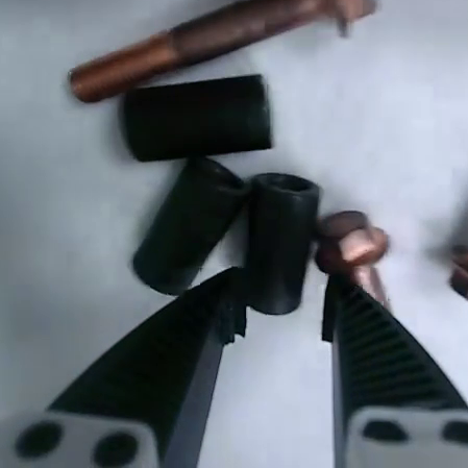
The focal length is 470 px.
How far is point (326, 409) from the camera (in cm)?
16.8
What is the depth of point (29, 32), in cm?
12.5
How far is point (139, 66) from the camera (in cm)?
12.2
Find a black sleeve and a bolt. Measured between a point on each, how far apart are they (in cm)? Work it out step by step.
Black sleeve: at (280, 232), depth ≈ 13.2 cm
Bolt: at (221, 32), depth ≈ 11.7 cm
Offset in the image plane ≈ 5.2 cm
Depth offset = 13.2 - 11.7 = 1.5 cm
Distance = sqrt(offset in the image plane^2 + depth offset^2) = sqrt(5.2^2 + 1.5^2) = 5.4 cm
